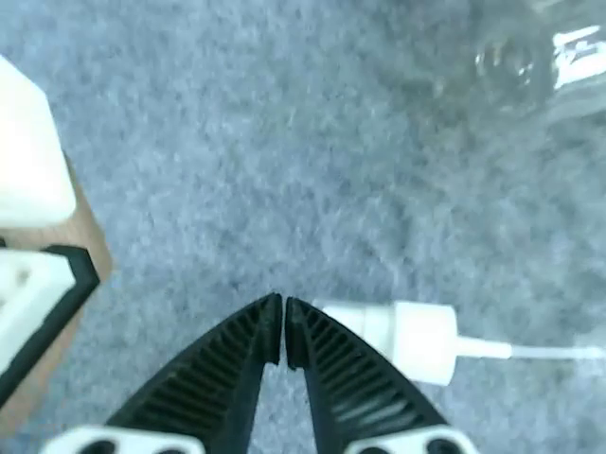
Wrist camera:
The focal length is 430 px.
For this image, determine the depth of the surface at column 121, row 128. Report lengths in inches.
=> 5.8 in
For this image, determine the depth of the surface at column 381, row 155. Report lengths in inches.
=> 5.8 in
For this image, determine the depth of the surface at column 84, row 147. Report lengths in inches.
=> 5.8 in
For this image, determine the depth of the surface at column 117, row 58. Report lengths in inches.
=> 6.0 in
